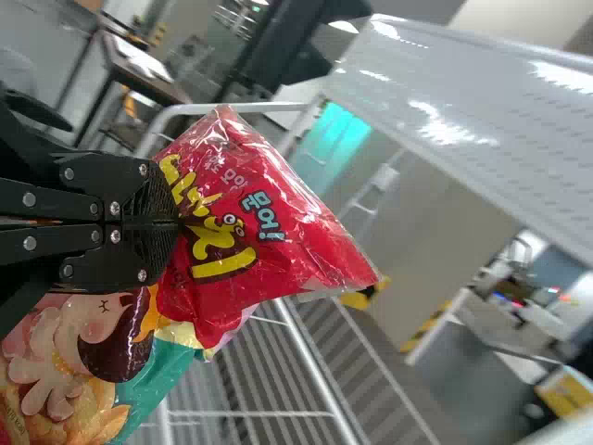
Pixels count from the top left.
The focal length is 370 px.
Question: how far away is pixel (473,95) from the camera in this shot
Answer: Around 50.7 cm.

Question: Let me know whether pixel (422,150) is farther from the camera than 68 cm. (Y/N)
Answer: N

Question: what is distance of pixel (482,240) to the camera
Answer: I'd estimate 196.8 cm.

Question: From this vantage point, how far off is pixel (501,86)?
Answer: It's roughly 48.0 cm from the lens.

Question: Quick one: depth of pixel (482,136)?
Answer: Estimated at 47.6 cm.

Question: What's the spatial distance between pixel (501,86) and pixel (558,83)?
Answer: I get 6.7 cm.

